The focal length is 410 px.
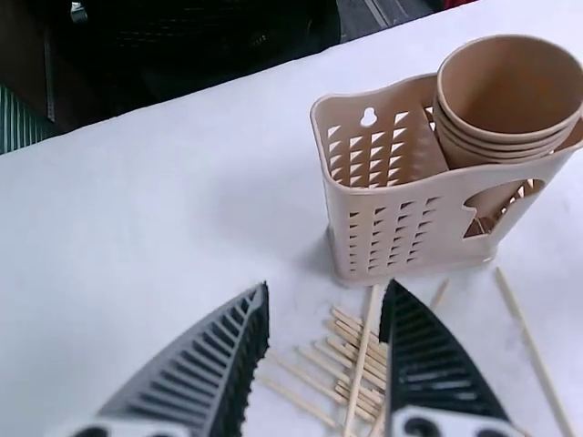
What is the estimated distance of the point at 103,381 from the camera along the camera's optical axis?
1.168 feet

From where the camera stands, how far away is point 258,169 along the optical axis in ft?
1.39

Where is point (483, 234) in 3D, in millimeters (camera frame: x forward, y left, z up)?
(303, -140, -11)

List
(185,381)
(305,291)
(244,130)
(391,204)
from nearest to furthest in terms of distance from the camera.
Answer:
(185,381)
(391,204)
(305,291)
(244,130)

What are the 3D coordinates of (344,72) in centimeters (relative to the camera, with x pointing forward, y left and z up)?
(46.4, -5.9, 16.5)

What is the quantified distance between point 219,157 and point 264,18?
45.3cm

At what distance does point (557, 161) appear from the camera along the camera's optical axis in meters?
0.22

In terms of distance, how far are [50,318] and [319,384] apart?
0.26m

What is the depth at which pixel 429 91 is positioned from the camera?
0.26 m

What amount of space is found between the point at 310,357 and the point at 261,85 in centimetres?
30.1

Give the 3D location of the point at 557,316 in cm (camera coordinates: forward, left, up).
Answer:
(33.8, -21.7, -8.0)

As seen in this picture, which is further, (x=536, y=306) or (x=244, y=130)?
(x=244, y=130)

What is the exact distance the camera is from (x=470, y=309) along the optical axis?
34.6 cm

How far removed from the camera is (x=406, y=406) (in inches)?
3.22

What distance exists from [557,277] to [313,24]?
26.38 inches

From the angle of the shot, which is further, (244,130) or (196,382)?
(244,130)

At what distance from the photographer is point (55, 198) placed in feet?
1.44

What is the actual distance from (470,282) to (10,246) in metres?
0.45

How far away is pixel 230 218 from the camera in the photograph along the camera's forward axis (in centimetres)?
40.5

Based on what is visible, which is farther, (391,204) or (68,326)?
(68,326)

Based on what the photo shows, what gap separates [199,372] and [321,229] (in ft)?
0.99

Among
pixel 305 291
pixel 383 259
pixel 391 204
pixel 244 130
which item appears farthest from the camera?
pixel 244 130

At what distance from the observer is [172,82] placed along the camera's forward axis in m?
0.84
